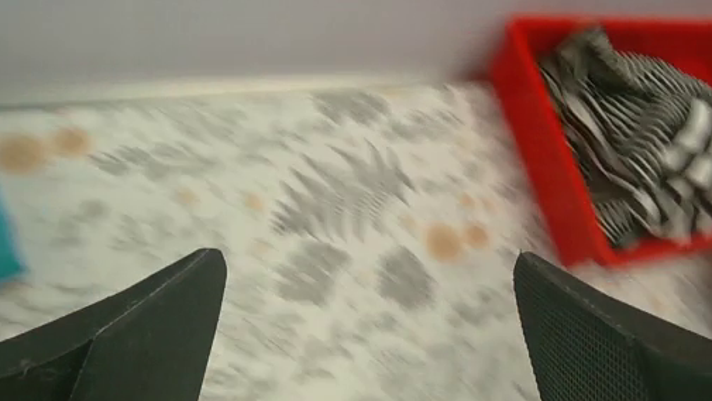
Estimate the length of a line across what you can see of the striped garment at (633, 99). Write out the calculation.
Physical size ≈ 25.6 cm
Endpoints: (596, 27), (704, 233)
Size in pixels = √((704 − 596)² + (233 − 27)²) = 233 px
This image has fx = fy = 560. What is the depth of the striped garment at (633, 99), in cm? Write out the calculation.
Distance from the camera = focal length × physical size ÷ size in pixels = 560 × 25.6 ÷ 233 = 61.5 cm
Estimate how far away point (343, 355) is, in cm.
47.7
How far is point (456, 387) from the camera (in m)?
0.502
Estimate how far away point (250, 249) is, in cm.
48.3
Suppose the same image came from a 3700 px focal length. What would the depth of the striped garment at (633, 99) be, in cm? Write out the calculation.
Distance from the camera = focal length × physical size ÷ size in pixels = 3700 × 25.6 ÷ 233 = 406.5 cm
